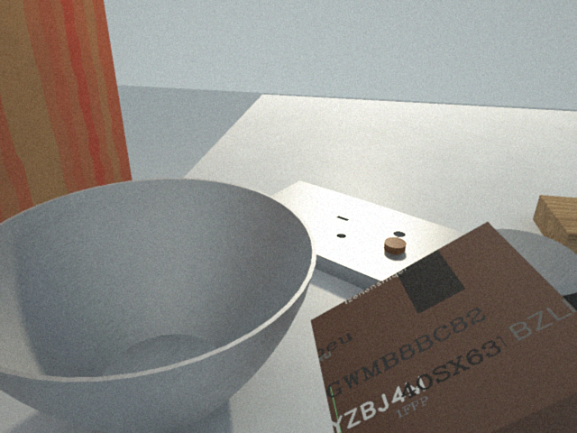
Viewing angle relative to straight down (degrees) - 62 deg
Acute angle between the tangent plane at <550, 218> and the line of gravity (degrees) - 1 deg
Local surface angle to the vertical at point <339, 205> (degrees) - 90 deg
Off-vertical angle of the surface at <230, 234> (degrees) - 25 deg
